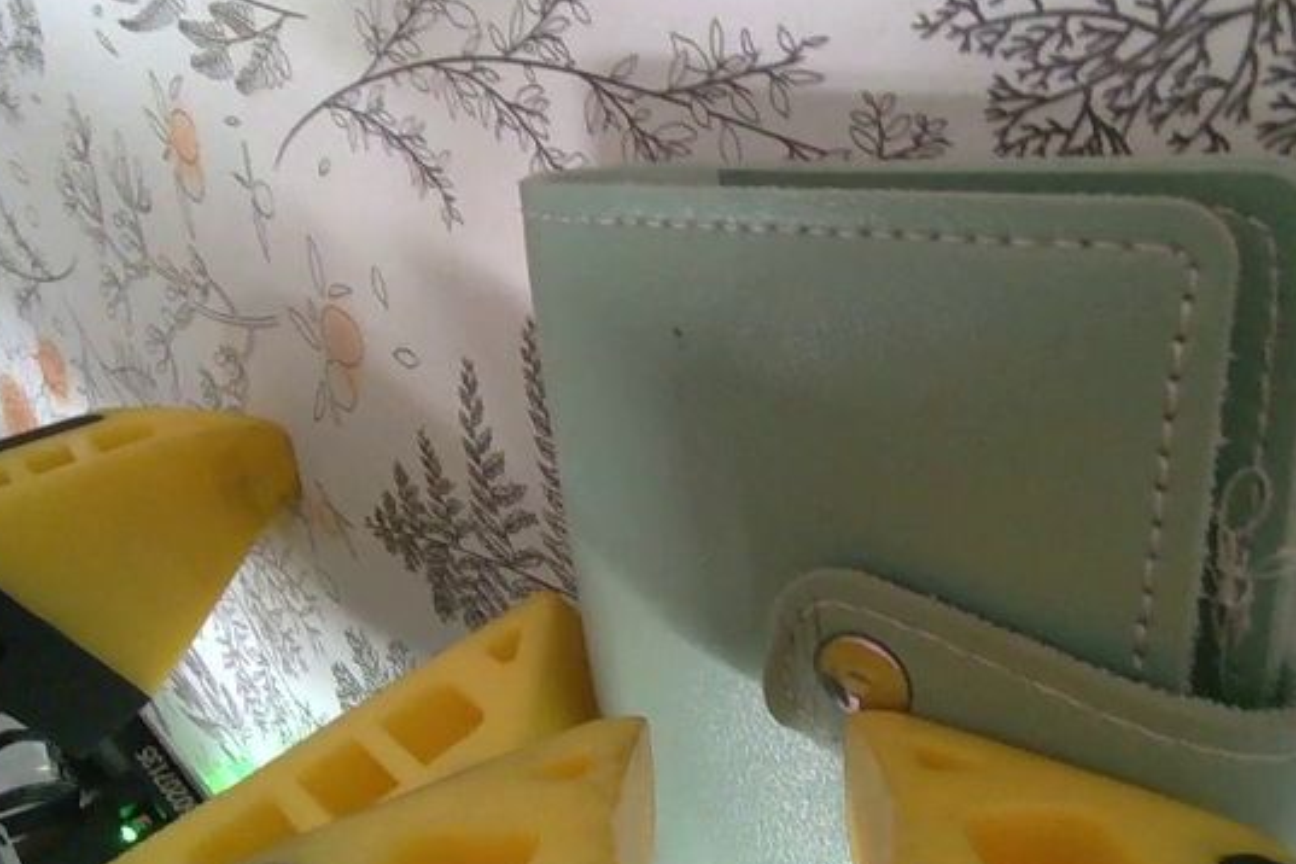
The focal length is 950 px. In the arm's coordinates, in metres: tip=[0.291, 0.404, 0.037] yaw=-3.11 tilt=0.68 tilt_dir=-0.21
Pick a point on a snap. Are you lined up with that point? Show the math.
Snap: at (862, 664)
Spot straight below the gripper: (782, 733)
Offset right in the image ≈ 0.009 m
Offset up in the image ≈ 0.012 m
Image right, in the arm's axes = (cos(yaw), sin(yaw)) = (cos(-3.11), sin(-3.11)) = (-1.000, -0.032)
Image up, in the arm's axes = (-sin(yaw), cos(yaw)) = (0.032, -1.000)
Move = offset right · image right + offset up · image up = 0.009 · (-1.000, -0.032) + 0.012 · (0.032, -1.000) = (-0.009, -0.012) m
New position = tip + move = (0.291, 0.404) + (-0.009, -0.012) = (0.282, 0.392) m
Distance to move = √((-0.009)² + (-0.012)²) = 0.015 m
Lined up (within 0.02 m)? 0.015 < 0.02, so yes
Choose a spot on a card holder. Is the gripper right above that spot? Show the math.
Card holder: at (930, 425)
Spot straight below the gripper: (782, 733)
Offset right in the image ≈ 0.014 m
Offset up in the image ≈ 0.036 m
Image right, in the arm's axes = (cos(yaw), sin(yaw)) = (cos(-3.11), sin(-3.11)) = (-1.000, -0.032)
Image up, in the arm's axes = (-sin(yaw), cos(yaw)) = (0.032, -1.000)
Move = offset right · image right + offset up · image up = 0.014 · (-1.000, -0.032) + 0.036 · (0.032, -1.000) = (-0.013, -0.036) m
New position = tip + move = (0.291, 0.404) + (-0.013, -0.036) = (0.278, 0.368) m
Distance to move = √((-0.013)² + (-0.036)²) = 0.038 m
Lined up (within 0.02 m)? 0.038 ≥ 0.02, so no
